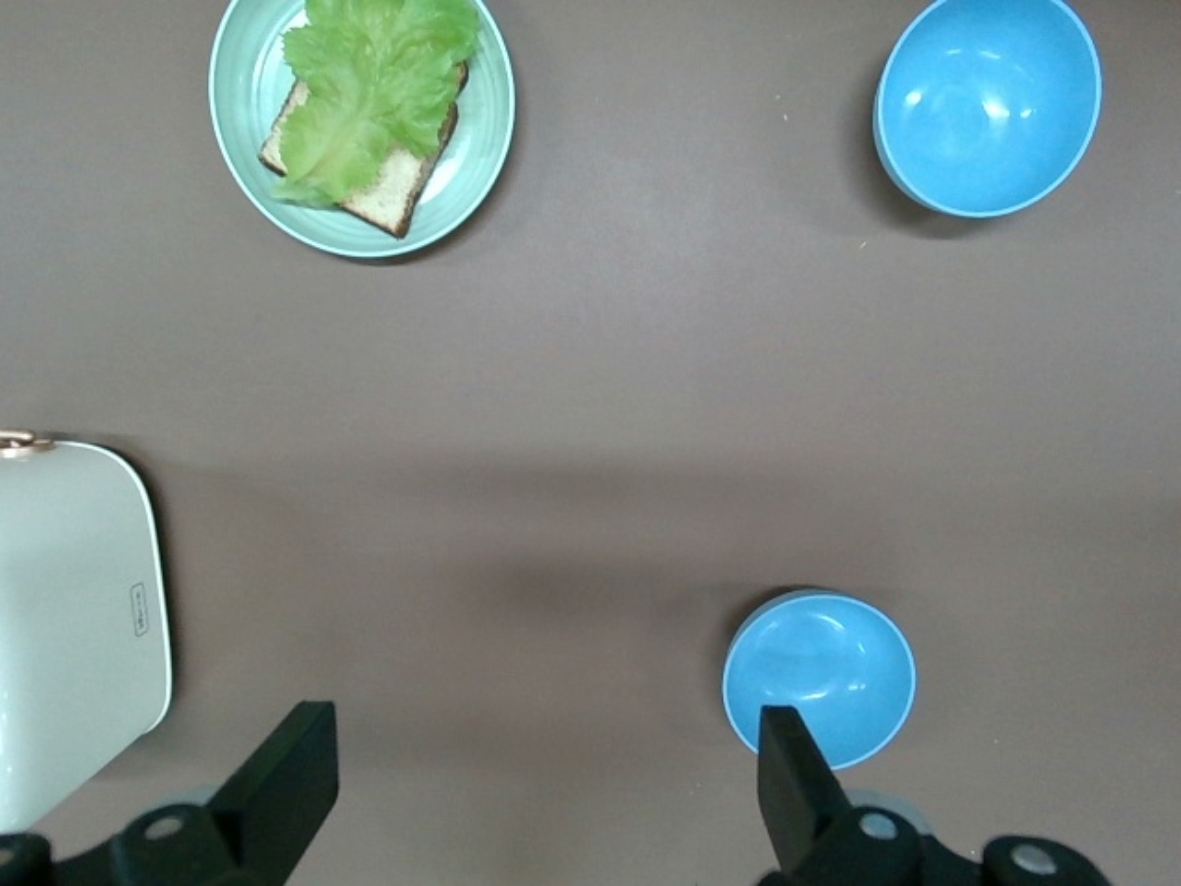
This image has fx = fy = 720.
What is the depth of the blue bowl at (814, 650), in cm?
49.6
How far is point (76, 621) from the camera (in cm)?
44.7
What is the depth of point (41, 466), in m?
0.47
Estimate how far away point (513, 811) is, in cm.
57.9
